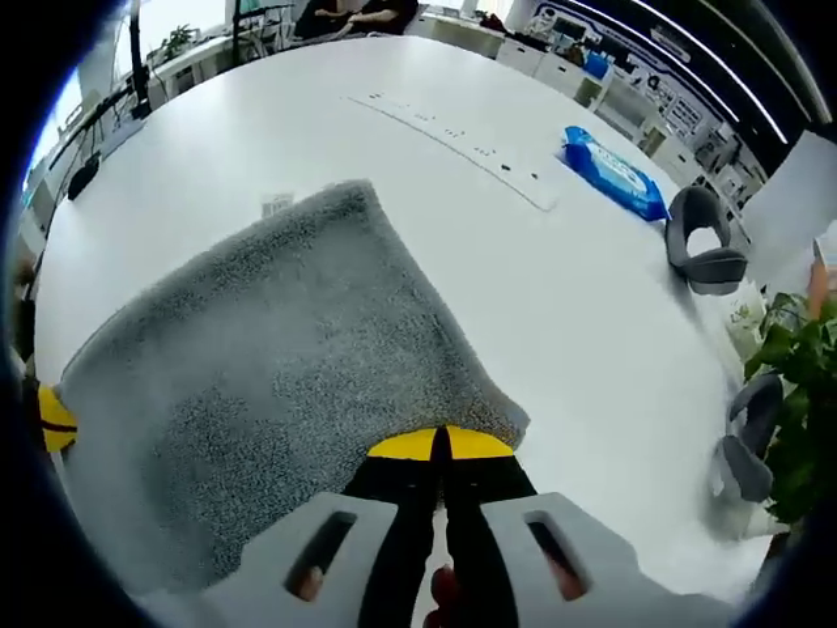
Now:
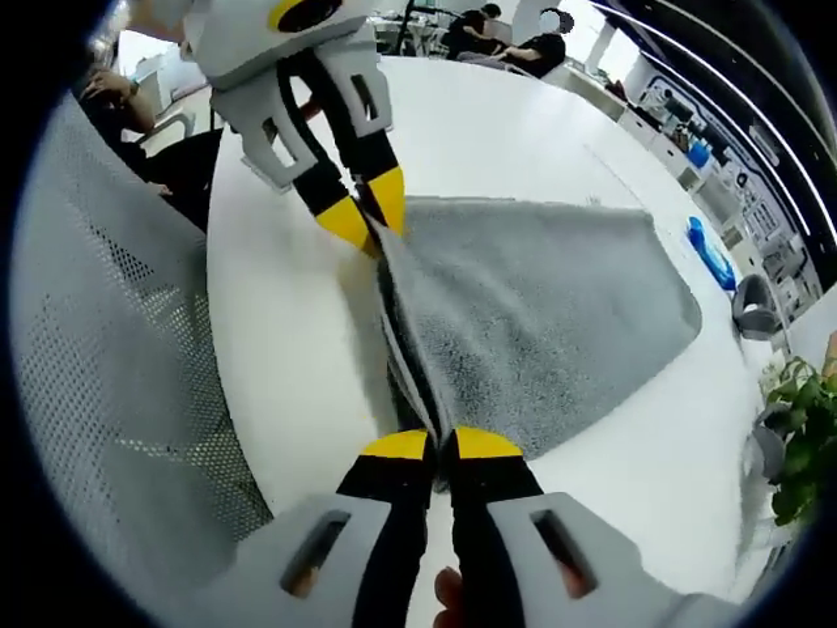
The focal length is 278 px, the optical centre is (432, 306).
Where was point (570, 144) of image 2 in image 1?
[309, 113]
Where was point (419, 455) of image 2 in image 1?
on the gripper
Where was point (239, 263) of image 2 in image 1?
out of view
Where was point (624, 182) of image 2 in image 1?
[406, 123]
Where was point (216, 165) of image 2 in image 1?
out of view
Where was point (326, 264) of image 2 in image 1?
out of view
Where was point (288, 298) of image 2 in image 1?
out of view
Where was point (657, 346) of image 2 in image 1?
hidden
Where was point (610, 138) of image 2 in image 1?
[428, 69]
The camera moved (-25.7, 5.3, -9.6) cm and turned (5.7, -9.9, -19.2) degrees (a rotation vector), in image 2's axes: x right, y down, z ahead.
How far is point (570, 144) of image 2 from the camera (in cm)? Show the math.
Match in image 1: (309, 113)
Lens distortion: too large to triangulate
Depth by eye ≈ 37.1 cm
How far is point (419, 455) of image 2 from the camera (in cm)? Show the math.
Match in image 1: it moves with the camera, so can't triangulate
Depth by eye ≈ 8.2 cm
